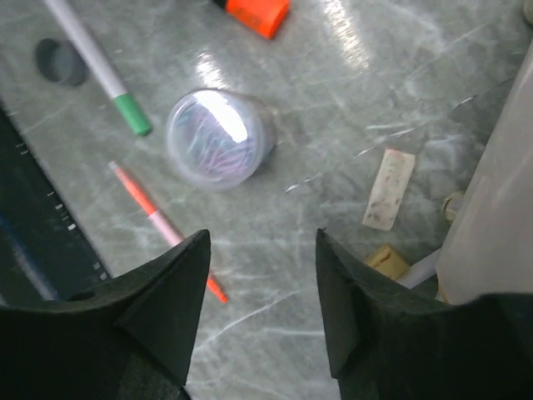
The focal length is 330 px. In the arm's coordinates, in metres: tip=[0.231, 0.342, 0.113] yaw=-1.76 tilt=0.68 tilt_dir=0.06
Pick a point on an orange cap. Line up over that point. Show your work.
Orange cap: pixel (263, 16)
Where the gripper would land: (293, 195)
Error right in the image ≈ -0.017 m
Error up in the image ≈ 0.117 m
Image right, in the arm's axes = (cos(yaw), sin(yaw)) = (cos(-1.76), sin(-1.76)) = (-0.188, -0.982)
Image up, in the arm's axes = (-sin(yaw), cos(yaw)) = (0.982, -0.188)
Move = error right × image right + error up × image up = -0.017 × (-0.188, -0.982) + 0.117 × (0.982, -0.188) = (0.118, -0.005) m
Target = tip + move = (0.231, 0.342) + (0.118, -0.005) = (0.349, 0.337) m
Length of the move = √(0.118² + (-0.005)²) = 0.118 m
Lined up before the move (within 0.02 m)? 0.118 ≥ 0.02, so no
